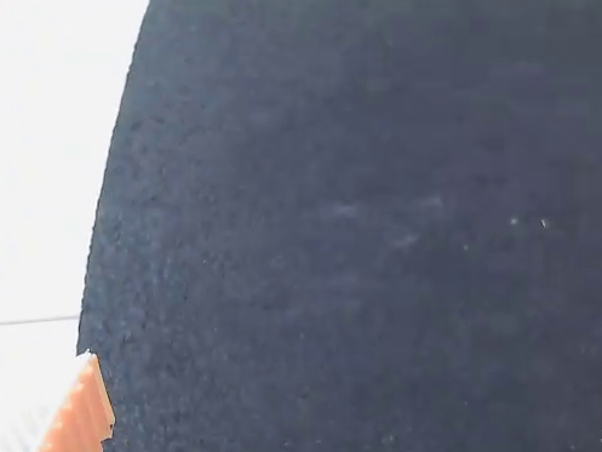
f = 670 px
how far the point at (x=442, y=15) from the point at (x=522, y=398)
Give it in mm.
324 mm

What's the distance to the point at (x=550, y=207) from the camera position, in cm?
40.5 cm

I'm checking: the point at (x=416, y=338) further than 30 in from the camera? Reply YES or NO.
NO

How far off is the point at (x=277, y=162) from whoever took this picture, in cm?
46.2 cm

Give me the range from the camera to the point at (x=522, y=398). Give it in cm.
34.4 cm

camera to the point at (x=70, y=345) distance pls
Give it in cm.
41.6 cm

